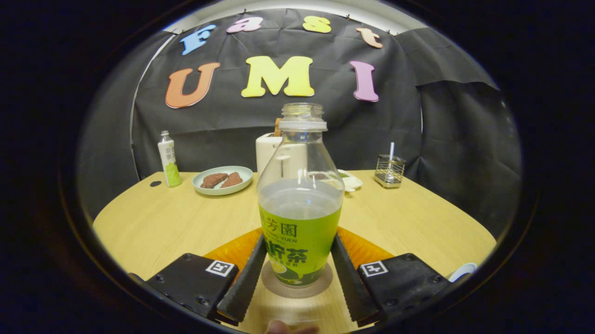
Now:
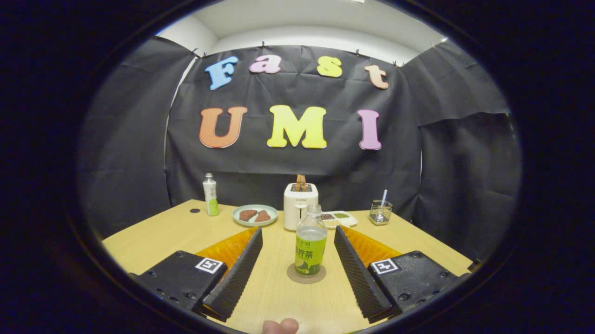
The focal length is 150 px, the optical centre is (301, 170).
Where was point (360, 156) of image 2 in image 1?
[354, 107]
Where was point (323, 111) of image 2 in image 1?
[309, 60]
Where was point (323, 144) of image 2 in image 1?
[310, 92]
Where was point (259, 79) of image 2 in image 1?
[236, 37]
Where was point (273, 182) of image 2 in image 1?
[250, 138]
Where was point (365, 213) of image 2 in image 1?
[369, 173]
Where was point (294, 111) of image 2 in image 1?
[275, 60]
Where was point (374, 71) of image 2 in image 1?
[366, 33]
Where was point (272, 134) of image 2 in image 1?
[248, 84]
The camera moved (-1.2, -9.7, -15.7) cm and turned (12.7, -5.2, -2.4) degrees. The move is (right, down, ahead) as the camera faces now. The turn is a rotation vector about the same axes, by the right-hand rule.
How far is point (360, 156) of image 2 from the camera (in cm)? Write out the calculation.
In image 1: (354, 107)
Lens distortion: too large to triangulate
Depth by eye ≈ 81.9 cm
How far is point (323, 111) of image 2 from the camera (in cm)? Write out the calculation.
In image 1: (309, 60)
Lens distortion: too large to triangulate
Depth by eye ≈ 80.8 cm
